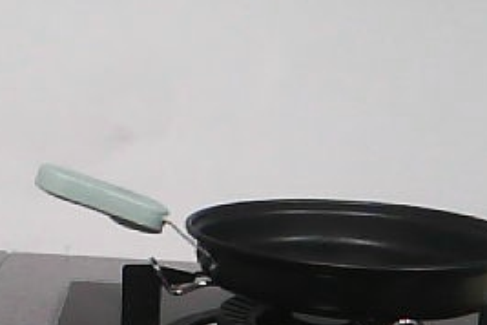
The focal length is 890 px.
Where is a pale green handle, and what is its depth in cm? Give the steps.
Pixel: (139, 212)
Endpoints: (36, 176), (165, 221)
Span in pixels = sqrt((165 - 36)**2 + (221 - 176)**2) = 137 px
Real span ~ 6.3 cm
Distance = focal length * real span / span in pixels = 890 * 6.3 / 137 = 40.9 cm
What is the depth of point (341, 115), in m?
0.722
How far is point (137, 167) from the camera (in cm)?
73.4
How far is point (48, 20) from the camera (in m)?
0.705
